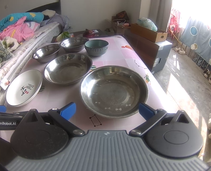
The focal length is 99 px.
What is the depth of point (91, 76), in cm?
32.7
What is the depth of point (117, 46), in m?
0.565
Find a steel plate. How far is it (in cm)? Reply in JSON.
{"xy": [114, 90], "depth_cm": 31.3}
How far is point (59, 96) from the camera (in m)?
0.293
